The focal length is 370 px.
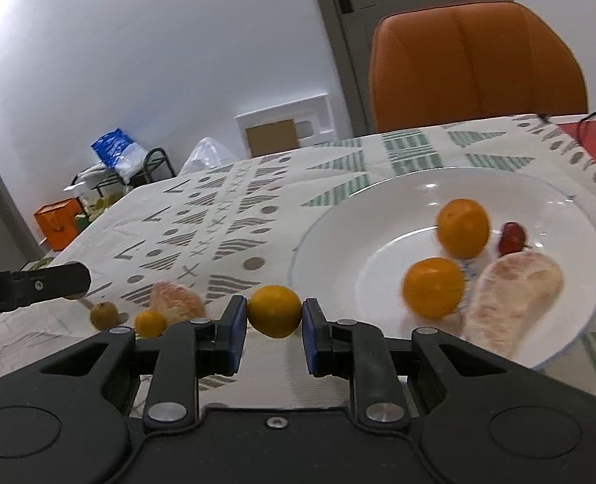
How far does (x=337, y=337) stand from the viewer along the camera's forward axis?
10.1 centimetres

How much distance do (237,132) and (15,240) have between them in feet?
6.539

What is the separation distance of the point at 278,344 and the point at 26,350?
10.75 inches

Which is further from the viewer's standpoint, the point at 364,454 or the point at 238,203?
the point at 238,203

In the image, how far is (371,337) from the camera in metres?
0.092

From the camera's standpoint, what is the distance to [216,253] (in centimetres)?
33.8

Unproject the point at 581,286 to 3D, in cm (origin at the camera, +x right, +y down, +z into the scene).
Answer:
(16.5, 2.9, 16.8)

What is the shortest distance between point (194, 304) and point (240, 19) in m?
1.606

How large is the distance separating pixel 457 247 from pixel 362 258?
0.072 metres

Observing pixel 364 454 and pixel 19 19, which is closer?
pixel 364 454

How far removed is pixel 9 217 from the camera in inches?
84.05

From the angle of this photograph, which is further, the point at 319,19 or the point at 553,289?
the point at 319,19

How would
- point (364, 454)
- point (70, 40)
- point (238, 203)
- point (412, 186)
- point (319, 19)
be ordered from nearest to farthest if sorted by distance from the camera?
point (364, 454), point (412, 186), point (238, 203), point (319, 19), point (70, 40)

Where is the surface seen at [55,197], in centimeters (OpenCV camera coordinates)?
(-173.6, -29.9, 224.0)

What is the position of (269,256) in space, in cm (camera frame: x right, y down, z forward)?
(-2.5, 1.2, 32.3)

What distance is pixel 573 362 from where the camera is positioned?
159 millimetres

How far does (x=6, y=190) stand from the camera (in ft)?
6.859

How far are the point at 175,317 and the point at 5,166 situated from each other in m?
2.782

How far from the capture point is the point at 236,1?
141.5 cm

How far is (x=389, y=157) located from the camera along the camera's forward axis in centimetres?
41.4

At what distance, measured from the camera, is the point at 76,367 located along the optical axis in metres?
0.072

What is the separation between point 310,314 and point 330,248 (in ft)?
0.511

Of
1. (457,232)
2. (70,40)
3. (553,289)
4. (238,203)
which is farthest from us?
(70,40)
